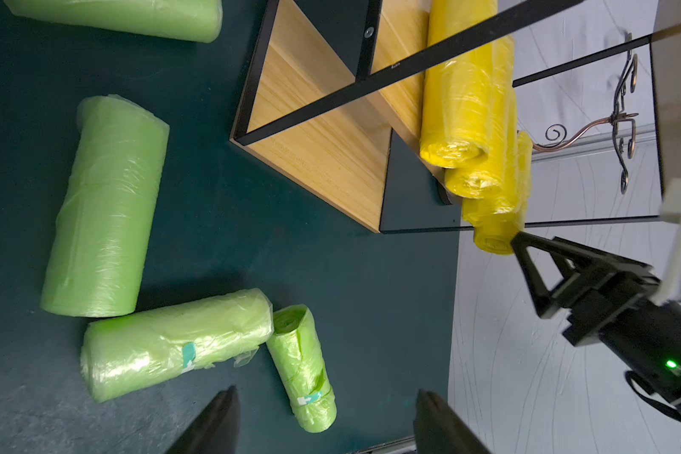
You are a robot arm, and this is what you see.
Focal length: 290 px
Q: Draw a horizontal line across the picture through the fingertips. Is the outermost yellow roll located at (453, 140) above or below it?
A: above
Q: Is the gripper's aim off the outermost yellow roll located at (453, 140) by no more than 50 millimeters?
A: no
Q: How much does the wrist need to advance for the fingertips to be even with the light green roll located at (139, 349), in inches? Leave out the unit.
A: 3.3
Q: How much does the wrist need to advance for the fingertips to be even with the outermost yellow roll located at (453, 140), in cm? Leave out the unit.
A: 15.2
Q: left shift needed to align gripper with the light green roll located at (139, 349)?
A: yes
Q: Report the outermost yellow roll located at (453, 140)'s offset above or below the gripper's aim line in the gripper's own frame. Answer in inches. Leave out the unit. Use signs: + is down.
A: -2.3
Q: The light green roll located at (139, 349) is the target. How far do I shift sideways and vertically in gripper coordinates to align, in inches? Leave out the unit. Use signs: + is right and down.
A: -5.2, 2.4
